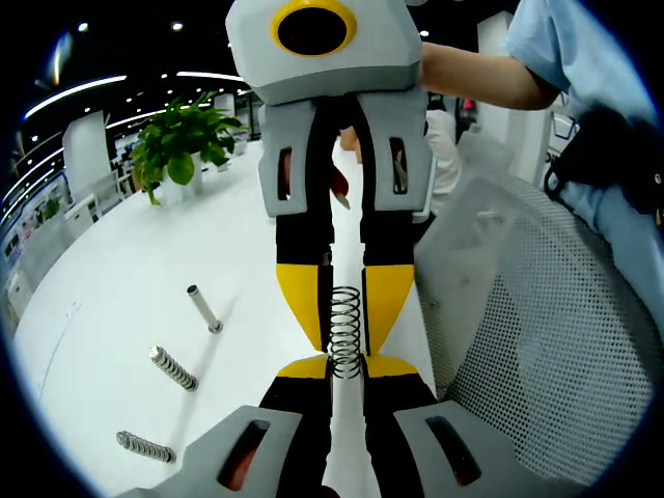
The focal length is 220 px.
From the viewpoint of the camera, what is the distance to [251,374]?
0.163 meters

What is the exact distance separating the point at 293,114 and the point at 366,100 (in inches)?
1.45

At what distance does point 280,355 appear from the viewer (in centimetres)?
18.2

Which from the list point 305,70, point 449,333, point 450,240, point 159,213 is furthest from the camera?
point 159,213

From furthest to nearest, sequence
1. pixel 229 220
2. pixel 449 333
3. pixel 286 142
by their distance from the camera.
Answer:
pixel 229 220 → pixel 449 333 → pixel 286 142

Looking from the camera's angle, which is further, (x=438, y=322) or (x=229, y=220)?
(x=229, y=220)

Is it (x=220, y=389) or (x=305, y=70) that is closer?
(x=305, y=70)

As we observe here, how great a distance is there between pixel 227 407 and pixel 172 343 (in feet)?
0.335

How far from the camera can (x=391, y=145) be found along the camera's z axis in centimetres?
8.9

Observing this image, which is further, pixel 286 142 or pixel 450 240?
pixel 450 240

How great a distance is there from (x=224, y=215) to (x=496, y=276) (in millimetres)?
481

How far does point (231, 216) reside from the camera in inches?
16.29

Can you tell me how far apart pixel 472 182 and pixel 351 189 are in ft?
1.110

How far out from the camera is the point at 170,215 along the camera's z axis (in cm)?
44.2

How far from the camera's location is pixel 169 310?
0.688 feet

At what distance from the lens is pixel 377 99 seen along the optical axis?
3.32 inches

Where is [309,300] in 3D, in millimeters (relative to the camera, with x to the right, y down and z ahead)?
(-15, 22, 100)

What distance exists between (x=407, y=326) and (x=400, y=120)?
0.615ft

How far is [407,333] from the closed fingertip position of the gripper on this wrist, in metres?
0.108

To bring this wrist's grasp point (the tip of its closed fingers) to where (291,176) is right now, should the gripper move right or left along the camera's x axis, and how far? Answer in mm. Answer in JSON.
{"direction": "left", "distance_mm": 27}

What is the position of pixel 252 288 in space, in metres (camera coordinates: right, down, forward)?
(-0.108, 0.044, 0.251)

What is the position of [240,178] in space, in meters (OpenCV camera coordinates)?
(-0.333, -0.243, 0.644)

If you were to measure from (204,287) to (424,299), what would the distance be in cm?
28.2

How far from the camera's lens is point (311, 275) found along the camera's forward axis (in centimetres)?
9.8

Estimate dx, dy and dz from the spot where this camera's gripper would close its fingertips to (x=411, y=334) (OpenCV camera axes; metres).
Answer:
(0.066, 0.023, 0.086)

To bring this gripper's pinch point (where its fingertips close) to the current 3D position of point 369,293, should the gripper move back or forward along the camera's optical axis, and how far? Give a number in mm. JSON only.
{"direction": "back", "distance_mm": 22}

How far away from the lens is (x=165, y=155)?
0.380 m
